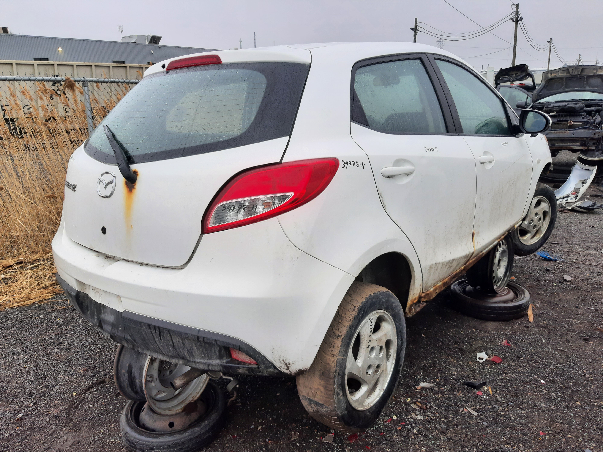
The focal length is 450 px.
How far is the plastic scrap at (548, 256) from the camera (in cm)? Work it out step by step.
Edges: (536, 251), (558, 260)
Physical span ≈ 21.9 cm
Span in pixels = sqrt((558 - 536)^2 + (260 - 251)^2) = 24 px
Depth = focal length * physical span / span in pixels = 450 * 21.9 / 24 = 410.6 cm
